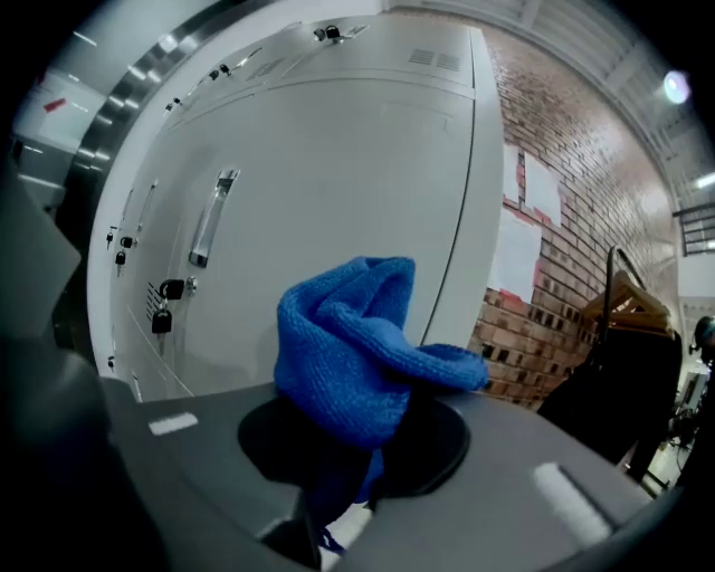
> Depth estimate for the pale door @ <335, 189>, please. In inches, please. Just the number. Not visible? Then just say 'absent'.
4.4
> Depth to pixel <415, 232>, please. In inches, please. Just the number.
4.1
